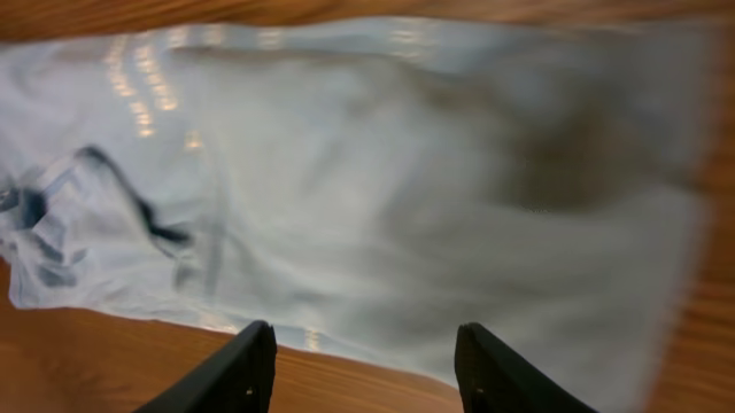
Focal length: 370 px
how far should the hand go to the side and up or down to be in front of the shirt at (401,172)
Answer: Go 1.7 cm right and 1.3 cm up.
How far away along the pointing direction is the shirt at (401,172) from the gripper fingertips?
Answer: That'd be 9.1 cm.
